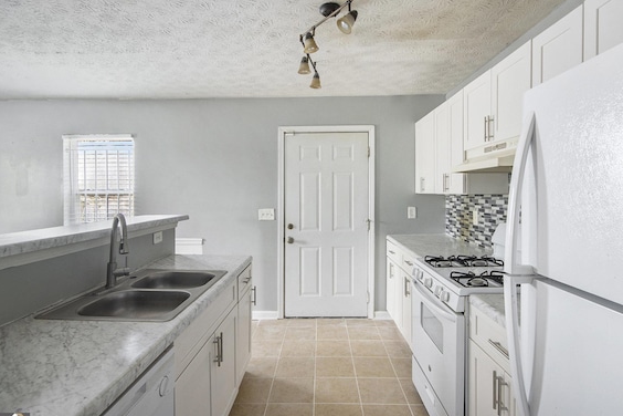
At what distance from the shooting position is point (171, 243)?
2.35 m

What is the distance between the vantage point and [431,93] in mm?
3364

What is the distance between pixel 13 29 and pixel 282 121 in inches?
84.8

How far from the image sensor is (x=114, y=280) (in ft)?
5.03

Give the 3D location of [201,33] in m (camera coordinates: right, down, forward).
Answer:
(-0.74, -1.17, 2.08)

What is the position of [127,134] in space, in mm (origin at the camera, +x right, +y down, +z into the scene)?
(-2054, -824, 3489)

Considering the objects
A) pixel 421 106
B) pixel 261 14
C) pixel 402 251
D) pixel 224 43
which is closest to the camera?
pixel 261 14

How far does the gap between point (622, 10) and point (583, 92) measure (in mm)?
646

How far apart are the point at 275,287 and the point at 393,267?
51.1 inches

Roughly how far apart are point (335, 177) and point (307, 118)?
715mm

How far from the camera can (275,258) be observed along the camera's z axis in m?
3.47

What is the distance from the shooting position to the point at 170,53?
7.85 feet

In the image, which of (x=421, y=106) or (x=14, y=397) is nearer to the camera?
(x=14, y=397)

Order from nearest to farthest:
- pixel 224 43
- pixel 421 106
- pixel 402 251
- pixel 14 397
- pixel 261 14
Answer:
pixel 14 397 → pixel 261 14 → pixel 224 43 → pixel 402 251 → pixel 421 106

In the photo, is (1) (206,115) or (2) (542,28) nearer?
(2) (542,28)

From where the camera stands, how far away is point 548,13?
1838mm

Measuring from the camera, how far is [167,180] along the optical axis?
351cm

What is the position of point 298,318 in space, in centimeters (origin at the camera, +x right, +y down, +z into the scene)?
(-14, 120, 347)

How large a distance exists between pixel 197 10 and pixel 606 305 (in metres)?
2.20

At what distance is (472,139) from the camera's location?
213 cm

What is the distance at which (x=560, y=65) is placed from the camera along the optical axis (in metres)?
1.30

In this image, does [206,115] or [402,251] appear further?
[206,115]

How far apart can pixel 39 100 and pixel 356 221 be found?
3818 millimetres
